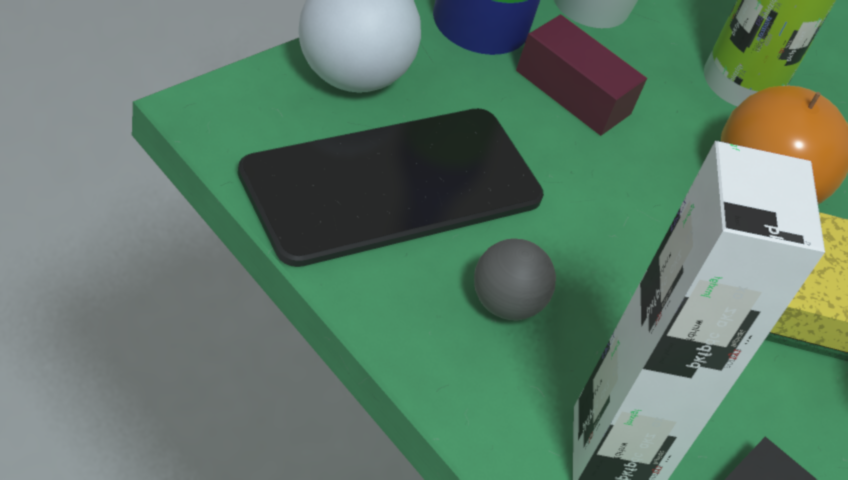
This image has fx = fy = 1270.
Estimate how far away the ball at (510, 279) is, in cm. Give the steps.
True span: about 3.9 cm
Edge pixels: (474, 279), (555, 279)
Span in pixels = 555 - 474 = 81 px
Depth = focal length * true span / span in pixels = 1270 * 3.9 / 81 = 61.1 cm
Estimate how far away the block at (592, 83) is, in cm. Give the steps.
True span: about 7.4 cm
Edge pixels: (528, 35), (631, 112)
Span in pixels = sqrt((631 - 528)^2 + (112 - 35)^2) = 129 px
Depth = focal length * true span / span in pixels = 1270 * 7.4 / 129 = 72.9 cm
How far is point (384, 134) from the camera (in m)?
0.679
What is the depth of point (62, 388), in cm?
140.8
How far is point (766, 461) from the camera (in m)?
0.581
